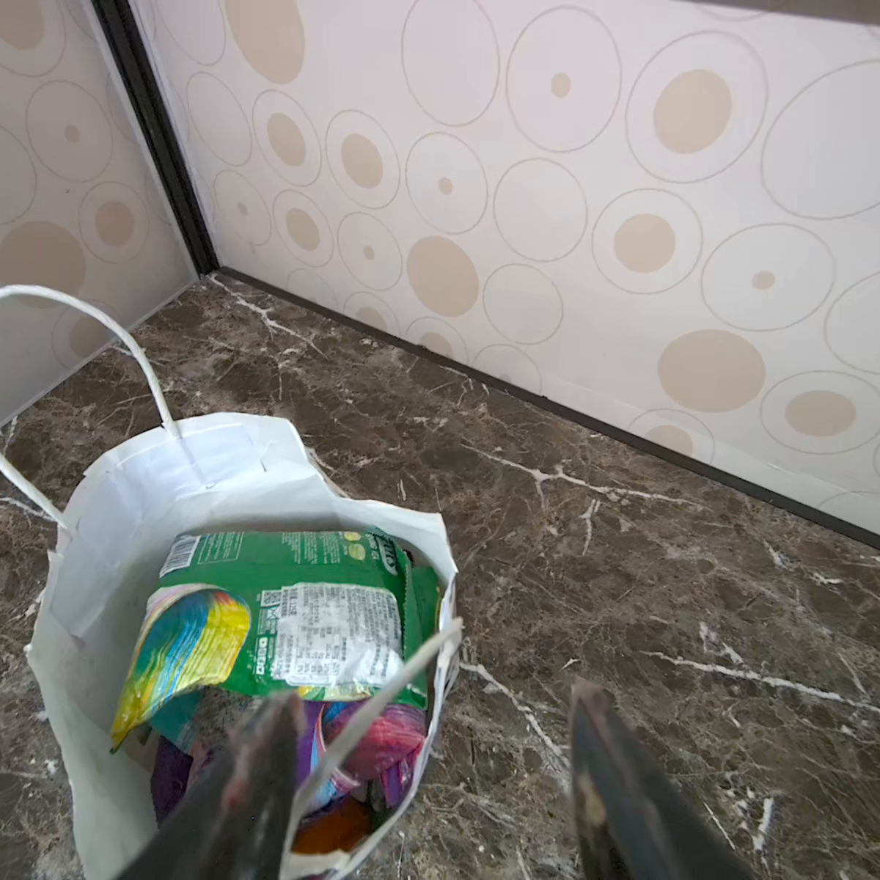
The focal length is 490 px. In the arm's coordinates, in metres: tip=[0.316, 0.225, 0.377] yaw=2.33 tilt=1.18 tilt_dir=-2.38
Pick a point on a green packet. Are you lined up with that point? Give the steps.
Green packet: pixel (292, 602)
Going straight down, the gripper lands at: (424, 843)
Gap right in the image: about -0.067 m
Gap up in the image: about 0.080 m
Image right, in the arm's axes = (cos(yaw), sin(yaw)) = (cos(2.33), sin(2.33)) = (-0.688, 0.725)
Image up, in the arm's axes = (-sin(yaw), cos(yaw)) = (-0.725, -0.688)
Move = gap right * image right + gap up * image up = -0.067 * (-0.688, 0.725) + 0.080 * (-0.725, -0.688) = (-0.012, -0.104) m
Target = tip + move = (0.316, 0.225) + (-0.012, -0.104) = (0.304, 0.121) m
Distance to move = sqrt((-0.012)^2 + (-0.104)^2) = 0.105 m
Lined up (within 0.02 m)? 0.105 >= 0.02, so no
